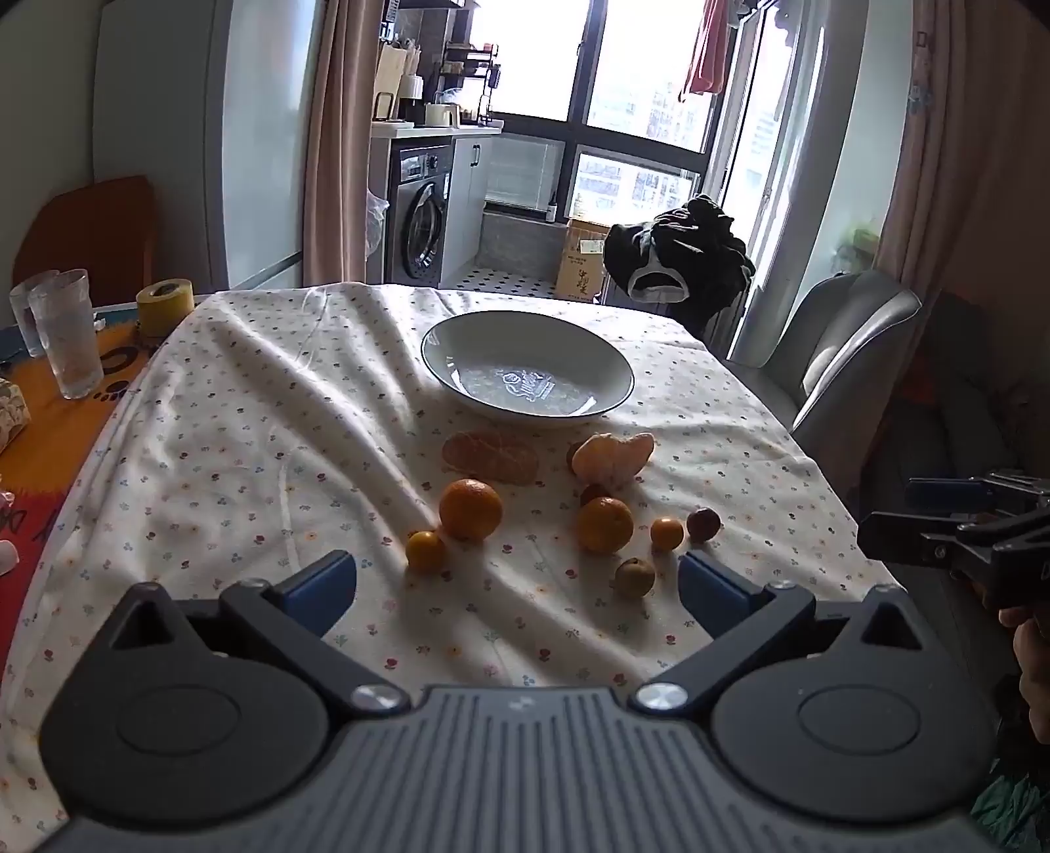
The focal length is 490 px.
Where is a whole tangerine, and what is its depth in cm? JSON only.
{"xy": [468, 508], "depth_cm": 30.5}
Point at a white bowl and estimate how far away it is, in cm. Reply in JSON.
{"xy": [519, 365], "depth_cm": 51.2}
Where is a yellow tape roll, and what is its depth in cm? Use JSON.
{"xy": [165, 303], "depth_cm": 46.4}
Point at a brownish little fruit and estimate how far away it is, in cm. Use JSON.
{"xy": [636, 575], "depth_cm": 29.8}
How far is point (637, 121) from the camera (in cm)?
235.3
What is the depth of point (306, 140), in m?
1.035
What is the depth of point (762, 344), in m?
1.382
